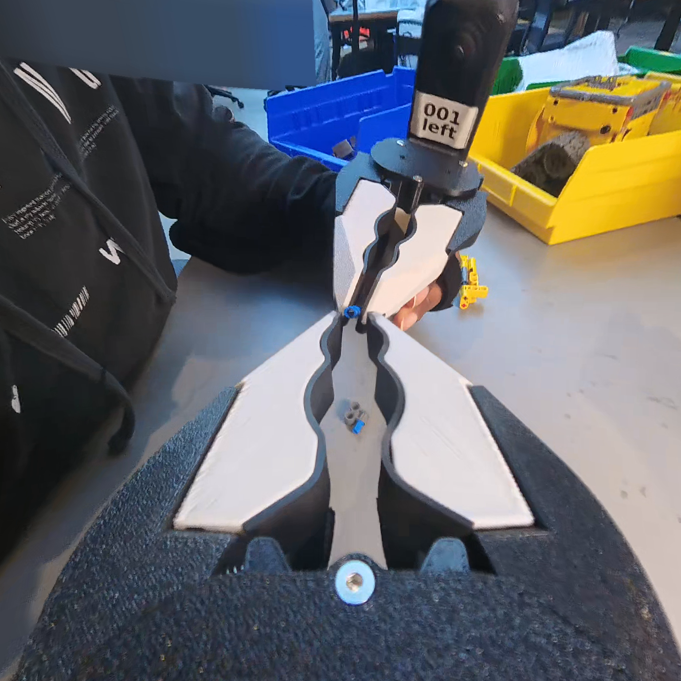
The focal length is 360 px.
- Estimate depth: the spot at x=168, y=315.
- Somewhere near 35.4 centimetres.
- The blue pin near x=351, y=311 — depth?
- Approximately 15.5 centimetres.
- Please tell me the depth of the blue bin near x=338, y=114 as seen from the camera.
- About 63.1 centimetres from the camera.
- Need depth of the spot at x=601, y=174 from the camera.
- The depth is 33.0 centimetres.
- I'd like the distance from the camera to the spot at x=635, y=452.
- It's 21.2 centimetres away.
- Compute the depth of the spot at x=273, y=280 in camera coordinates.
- Its depth is about 38.9 centimetres.
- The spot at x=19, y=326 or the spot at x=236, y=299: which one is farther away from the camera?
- Probably the spot at x=236, y=299.
